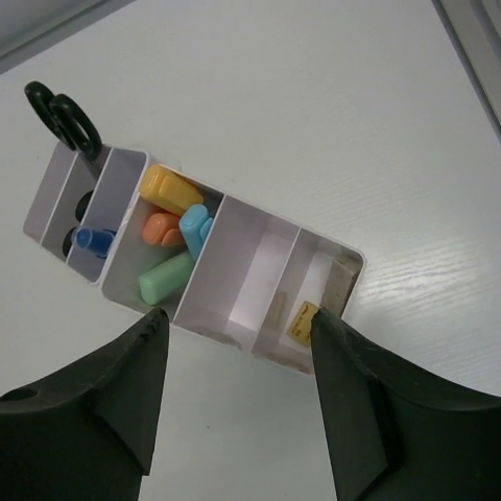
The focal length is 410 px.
Please report the left/right offset of the blue-capped bottle located at (94, 239) from the gripper. Give it in centimeters. No need to be exact.
Answer:
left: 10cm
Fingertips to the white stepped desk organiser located at (251, 275), what's the distance? Give it in centimeters. No need to be exact.
Answer:
about 22cm
What's the forward offset of the blue-capped bottle located at (94, 239) from the fingertips along the tool axis? Give it in centimeters. No need to be exact.
Answer:
about 11cm
